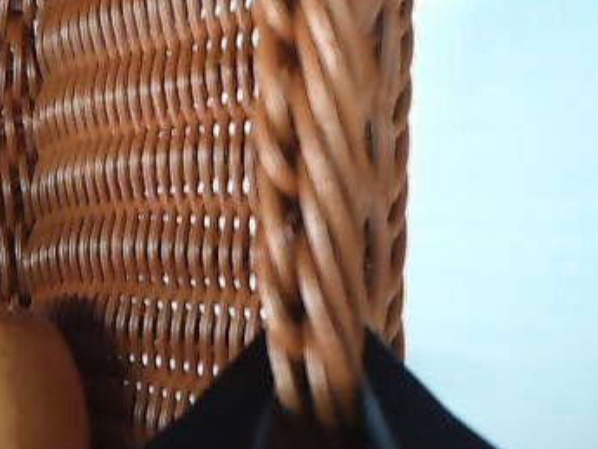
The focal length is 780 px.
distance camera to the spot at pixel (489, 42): 16.3 inches
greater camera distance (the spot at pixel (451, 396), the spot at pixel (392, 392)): the spot at pixel (451, 396)
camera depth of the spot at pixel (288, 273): 4.2 inches
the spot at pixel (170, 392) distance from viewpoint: 8.0 inches
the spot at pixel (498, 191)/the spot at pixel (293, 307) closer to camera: the spot at pixel (293, 307)
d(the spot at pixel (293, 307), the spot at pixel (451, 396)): 10.1 inches
